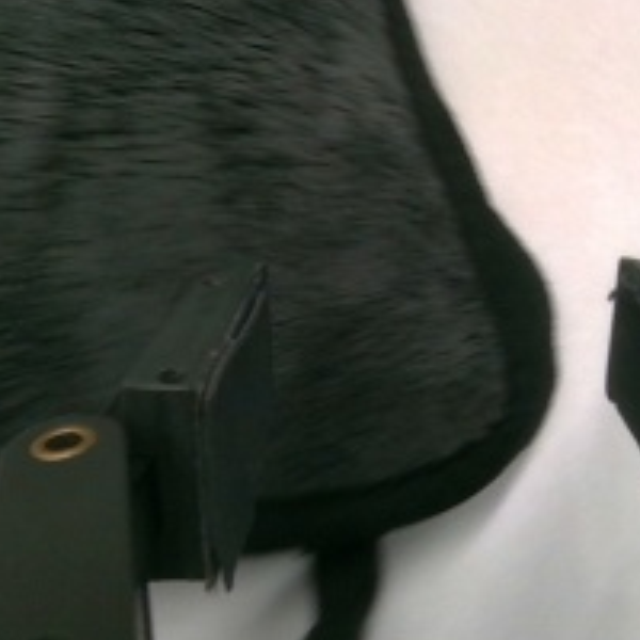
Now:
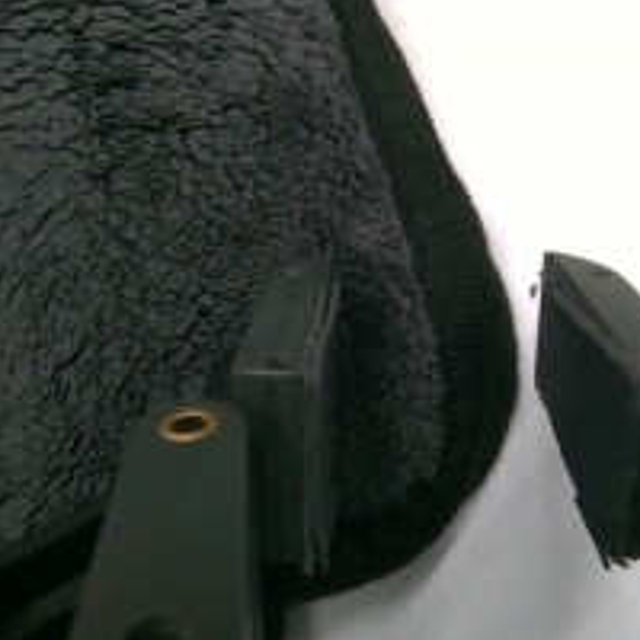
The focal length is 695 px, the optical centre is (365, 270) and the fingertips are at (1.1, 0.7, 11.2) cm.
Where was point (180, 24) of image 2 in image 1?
[286, 86]
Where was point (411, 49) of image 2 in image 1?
[462, 111]
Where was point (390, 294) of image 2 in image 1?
[455, 297]
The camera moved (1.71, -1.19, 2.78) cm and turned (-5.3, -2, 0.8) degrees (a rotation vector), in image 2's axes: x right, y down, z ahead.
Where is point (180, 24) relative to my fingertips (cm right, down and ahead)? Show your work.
Match in image 1: (286, 86)
Lens distortion: small
Corrected for the turn = (286, 86) rotated by (5.3, 2, -0.8) degrees = (305, 17)
Disparity in x = 305 - 180 = 125 px
Pixels from centre = 305 - 365 = -60 px
Depth = (focal length * move right - pixels from centre * move ahead) / disparity = (695 * 1.71 - (-60) * 2.78) / 125 = (1188.45 - (-166.8)) / 125 = 1355.25 / 125 = 10.8 cm
Right of the camera = (x - centre x) * depth / focal length = (180 - 365) * 10.8 / 695 = -2.9 cm
Down from the camera = (y - centre y) * depth / focal length = (24 - 270) * 10.8 / 695 = -3.8 cm
Offset = (right, down, depth) - fingertips = (-2.9, -3.8, 10.8) - (1.1, 0.7, 11.2) = (-4.0, -4.5, -0.4) cm
Between the fingers? no
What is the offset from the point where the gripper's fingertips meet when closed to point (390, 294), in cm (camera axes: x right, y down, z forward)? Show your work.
Match in image 1: (455, 297)
Lens distortion: small
Corrected for the turn = (455, 297) rotated by (5.3, 2, -0.8) degrees = (480, 231)
Disparity in x = 480 - 390 = 90 px
Pixels from centre = 480 - 365 = 115 px
Depth = (focal length * move right - pixels from centre * move ahead) / disparity = (695 * 1.71 - 115 * 2.78) / 90 = (1188.45 - 319.7) / 90 = 868.75 / 90 = 9.7 cm
Right of the camera = (x - centre x) * depth / focal length = (390 - 365) * 9.7 / 695 = 0.3 cm
Down from the camera = (y - centre y) * depth / focal length = (294 - 270) * 9.7 / 695 = 0.3 cm
Offset = (right, down, depth) - fingertips = (0.3, 0.3, 9.7) - (1.1, 0.7, 11.2) = (-0.8, -0.4, -1.5) cm
Between the fingers? yes
